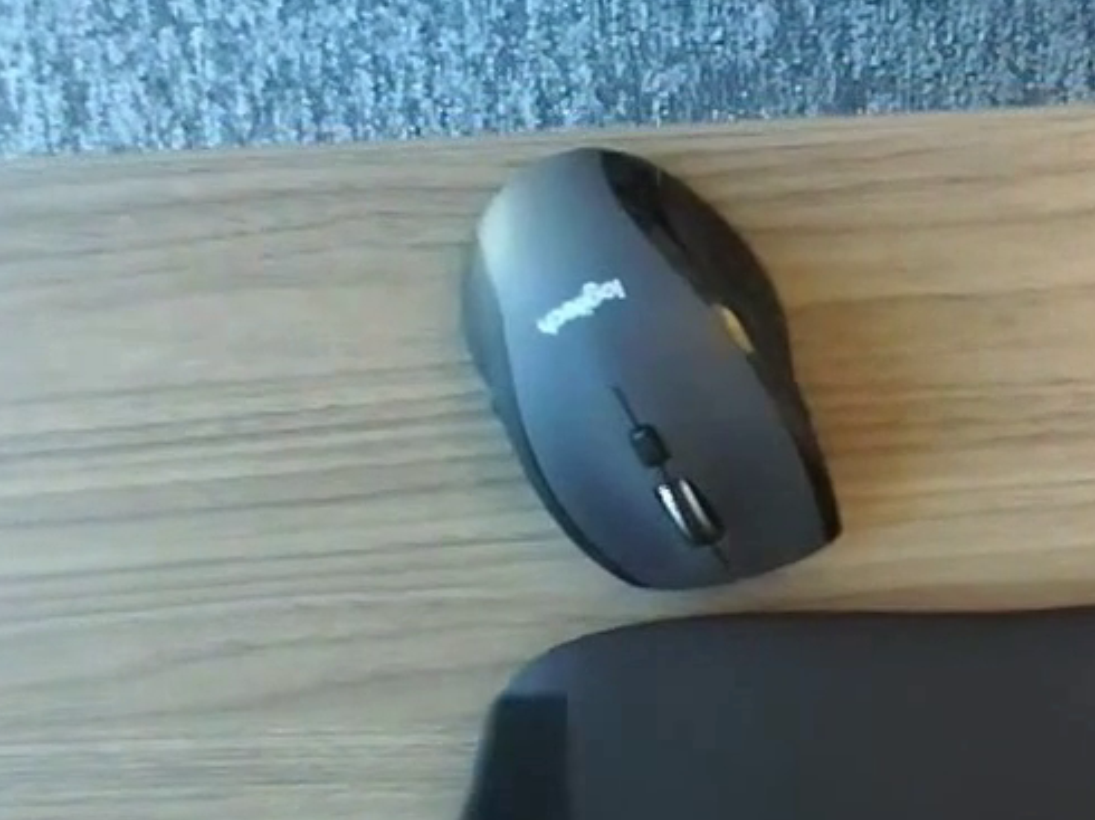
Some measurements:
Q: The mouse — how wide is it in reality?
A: 6.7 centimetres
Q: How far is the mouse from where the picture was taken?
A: 34.9 centimetres
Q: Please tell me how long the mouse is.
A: 10.2 centimetres
